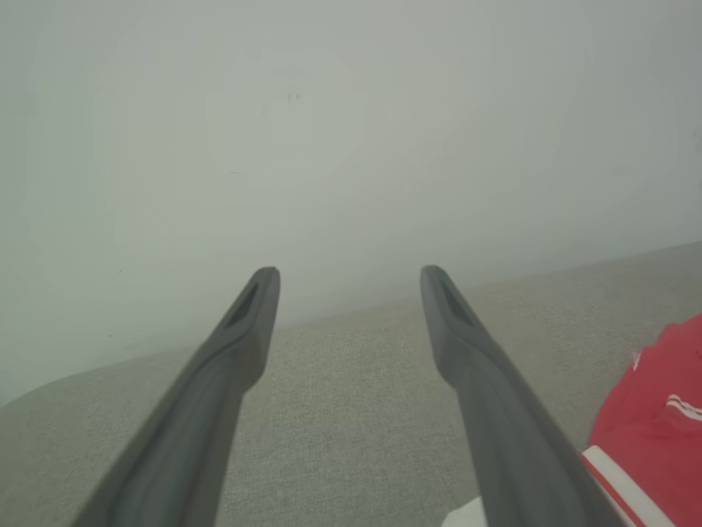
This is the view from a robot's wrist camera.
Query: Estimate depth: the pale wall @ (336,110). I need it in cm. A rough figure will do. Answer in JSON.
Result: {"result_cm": 50}
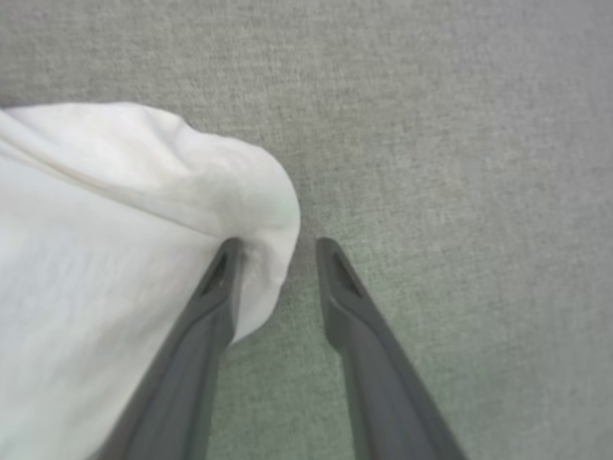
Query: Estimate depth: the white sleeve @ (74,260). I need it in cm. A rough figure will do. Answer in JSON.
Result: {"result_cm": 9}
